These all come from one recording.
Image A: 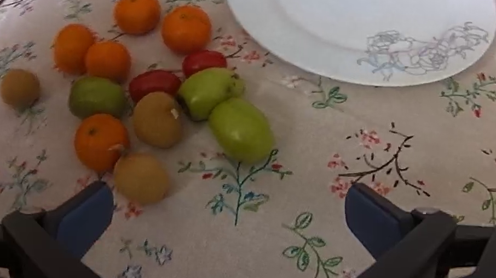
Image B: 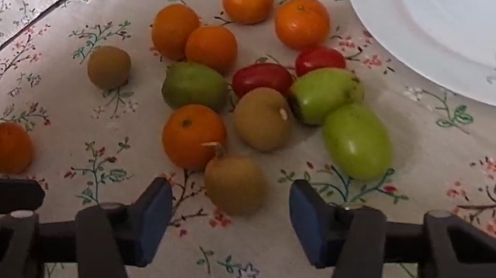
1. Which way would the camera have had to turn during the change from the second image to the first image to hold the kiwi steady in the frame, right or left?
Left
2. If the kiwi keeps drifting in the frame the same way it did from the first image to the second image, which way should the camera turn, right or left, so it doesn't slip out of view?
Right
